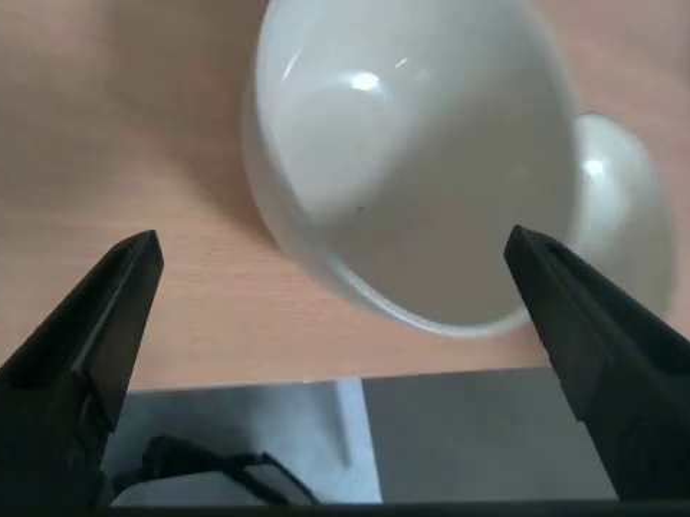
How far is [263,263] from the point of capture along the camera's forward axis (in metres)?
0.19

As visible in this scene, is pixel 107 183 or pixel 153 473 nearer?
pixel 107 183

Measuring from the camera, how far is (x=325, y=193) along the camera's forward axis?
205mm

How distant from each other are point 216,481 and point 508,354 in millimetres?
705

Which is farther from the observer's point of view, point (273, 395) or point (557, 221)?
point (273, 395)

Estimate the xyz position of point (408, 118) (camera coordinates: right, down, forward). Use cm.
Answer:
(2.9, -6.4, 21.9)

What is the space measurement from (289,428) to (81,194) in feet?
3.10

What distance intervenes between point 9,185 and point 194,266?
65mm

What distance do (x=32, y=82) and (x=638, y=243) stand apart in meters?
0.37

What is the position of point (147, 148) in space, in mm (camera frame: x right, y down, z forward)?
(-73, -41, 168)

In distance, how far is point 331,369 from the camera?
19.7 cm

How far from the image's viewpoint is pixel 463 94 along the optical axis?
0.21 metres

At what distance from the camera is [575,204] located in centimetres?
19.6

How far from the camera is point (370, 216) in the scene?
8.41 inches

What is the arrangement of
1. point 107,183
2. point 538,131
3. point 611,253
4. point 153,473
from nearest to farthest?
point 107,183, point 538,131, point 611,253, point 153,473

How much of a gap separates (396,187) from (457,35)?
0.221ft

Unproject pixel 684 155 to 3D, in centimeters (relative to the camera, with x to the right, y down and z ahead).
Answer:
(29.2, -8.9, 43.1)

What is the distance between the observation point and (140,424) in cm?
83.7

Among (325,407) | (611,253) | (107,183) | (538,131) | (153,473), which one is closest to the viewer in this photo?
(107,183)

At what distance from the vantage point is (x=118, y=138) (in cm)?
16.2

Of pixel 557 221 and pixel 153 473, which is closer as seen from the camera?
pixel 557 221

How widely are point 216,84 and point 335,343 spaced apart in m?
0.12

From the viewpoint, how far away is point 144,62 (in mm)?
173
